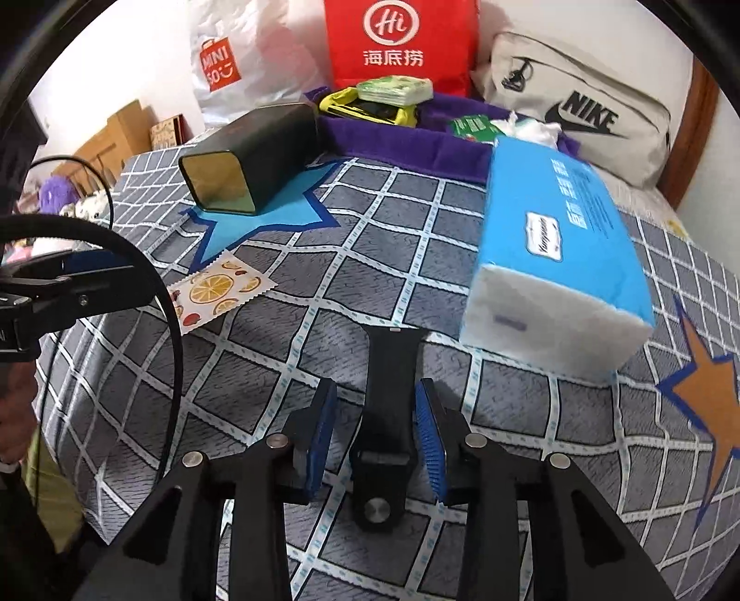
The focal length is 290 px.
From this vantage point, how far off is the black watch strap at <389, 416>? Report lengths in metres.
0.11
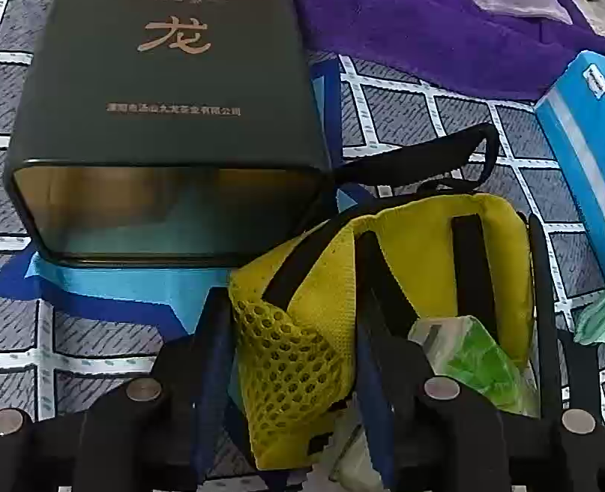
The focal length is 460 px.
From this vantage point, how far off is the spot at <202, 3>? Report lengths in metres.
0.12
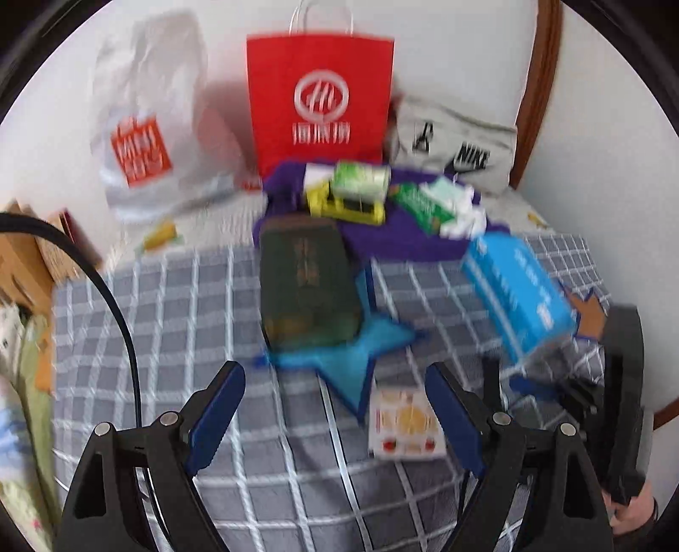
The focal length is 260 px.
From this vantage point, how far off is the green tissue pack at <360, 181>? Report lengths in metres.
0.32
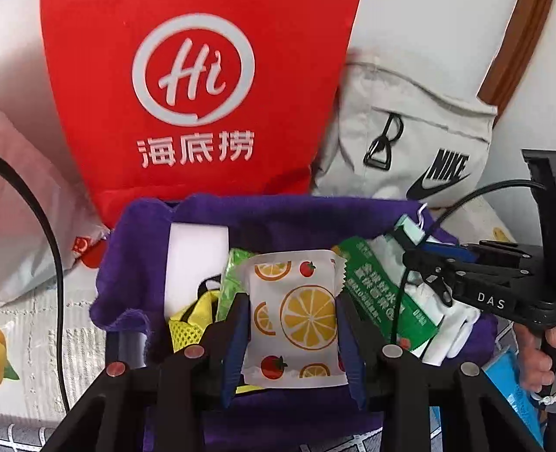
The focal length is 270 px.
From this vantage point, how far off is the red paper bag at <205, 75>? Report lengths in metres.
0.16
